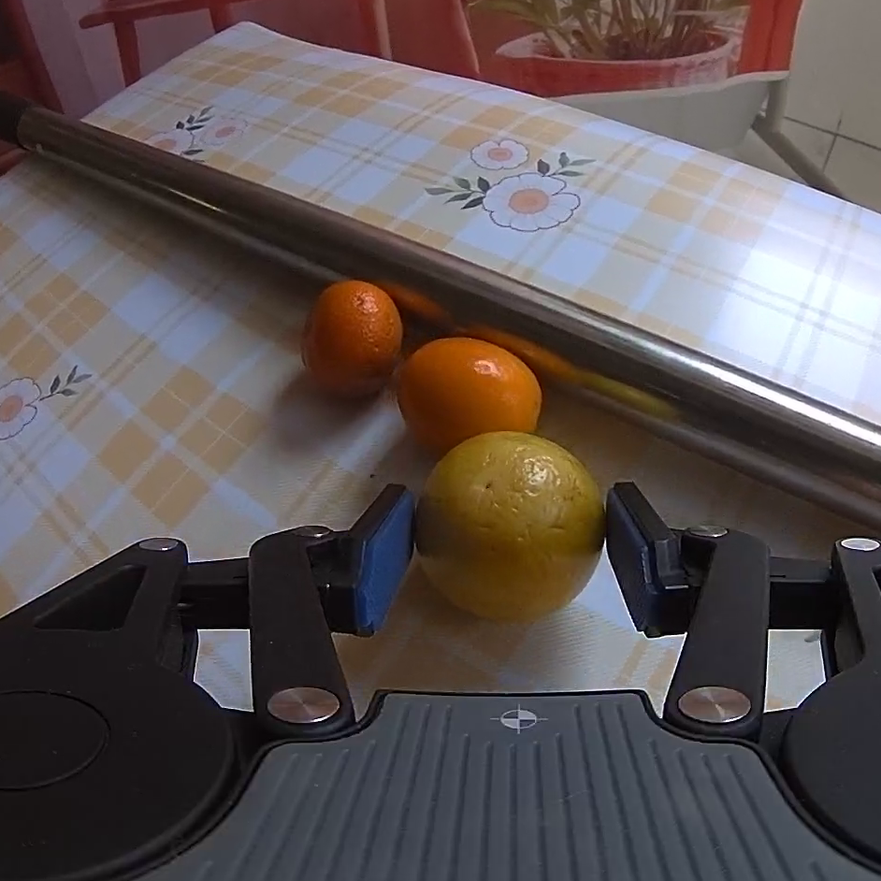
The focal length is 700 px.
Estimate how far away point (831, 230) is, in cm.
27.8
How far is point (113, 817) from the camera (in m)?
0.038
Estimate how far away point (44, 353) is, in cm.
24.5
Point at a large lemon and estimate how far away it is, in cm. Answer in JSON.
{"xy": [508, 508], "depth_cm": 13.0}
